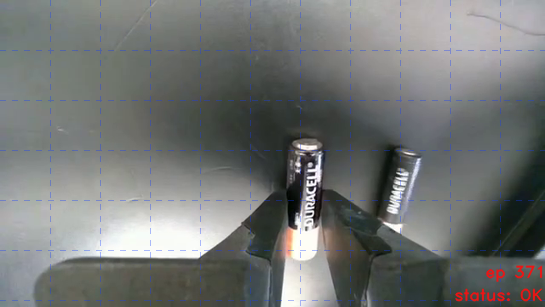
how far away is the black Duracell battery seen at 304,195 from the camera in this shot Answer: 99 millimeters
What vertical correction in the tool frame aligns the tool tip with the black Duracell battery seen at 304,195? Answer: Up: 7 millimeters
